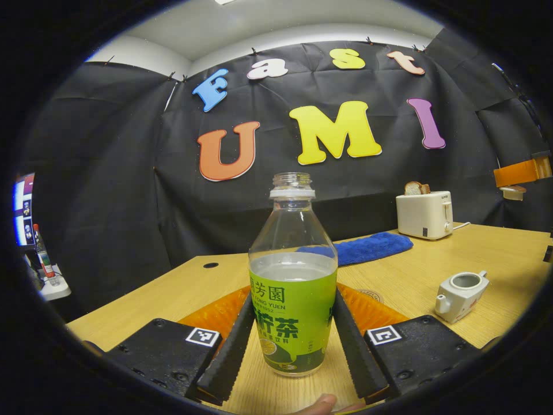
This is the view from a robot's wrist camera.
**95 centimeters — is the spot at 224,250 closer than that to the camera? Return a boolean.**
true

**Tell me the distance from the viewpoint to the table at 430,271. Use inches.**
The depth is 9.0 inches.

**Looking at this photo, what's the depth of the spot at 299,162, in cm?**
Maybe 60.3 centimeters.

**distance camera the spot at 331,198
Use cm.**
Somewhere near 58.2 centimeters.

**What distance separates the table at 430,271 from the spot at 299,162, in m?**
Estimated: 0.528 meters.

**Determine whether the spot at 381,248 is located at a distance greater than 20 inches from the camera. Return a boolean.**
false

